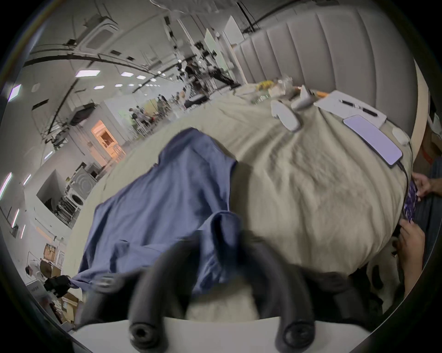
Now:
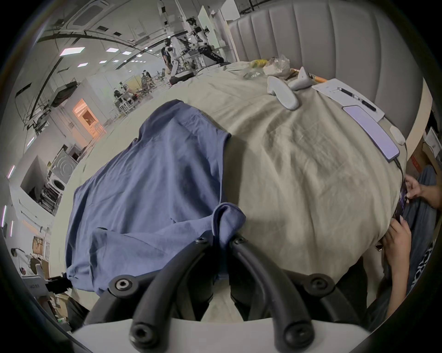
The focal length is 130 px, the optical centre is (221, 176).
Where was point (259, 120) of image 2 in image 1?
[263, 145]
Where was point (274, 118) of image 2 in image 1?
[277, 142]
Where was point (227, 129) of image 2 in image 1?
[235, 155]
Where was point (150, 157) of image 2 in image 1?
[169, 181]
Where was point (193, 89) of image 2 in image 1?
[205, 116]
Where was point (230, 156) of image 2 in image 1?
[237, 180]
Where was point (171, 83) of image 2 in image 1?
[186, 106]
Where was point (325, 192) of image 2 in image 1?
[321, 206]
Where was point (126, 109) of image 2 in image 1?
[143, 132]
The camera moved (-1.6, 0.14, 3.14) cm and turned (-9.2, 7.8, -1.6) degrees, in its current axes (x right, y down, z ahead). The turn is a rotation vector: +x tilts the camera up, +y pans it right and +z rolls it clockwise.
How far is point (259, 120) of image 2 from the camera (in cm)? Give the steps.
In image 1: (263, 145)
Lens distortion: too large to triangulate
Depth by eye ≈ 22.7 cm
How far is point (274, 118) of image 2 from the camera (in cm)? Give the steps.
In image 1: (277, 142)
Lens distortion: too large to triangulate
Depth by eye ≈ 22.1 cm
